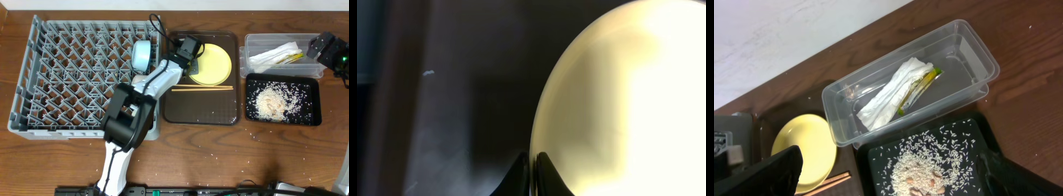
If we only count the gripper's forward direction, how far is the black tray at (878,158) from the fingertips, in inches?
9.2 inches.
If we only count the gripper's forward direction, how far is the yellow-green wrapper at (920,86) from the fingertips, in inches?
11.5 inches.
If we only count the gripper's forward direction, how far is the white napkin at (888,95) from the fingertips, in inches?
12.0 inches.
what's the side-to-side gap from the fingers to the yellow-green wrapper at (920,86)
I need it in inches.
2.9 inches right.
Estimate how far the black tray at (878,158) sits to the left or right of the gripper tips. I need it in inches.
0.8 inches left.
